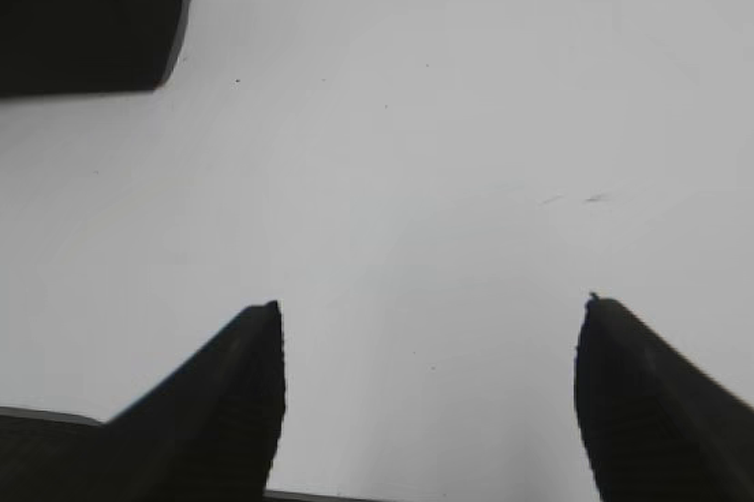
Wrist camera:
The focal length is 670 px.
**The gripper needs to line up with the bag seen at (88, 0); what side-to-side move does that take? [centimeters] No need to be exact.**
19 centimeters to the left

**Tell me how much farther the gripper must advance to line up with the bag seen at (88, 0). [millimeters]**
312 millimeters

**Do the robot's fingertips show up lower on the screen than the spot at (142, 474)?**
no

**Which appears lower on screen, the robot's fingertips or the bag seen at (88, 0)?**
the robot's fingertips

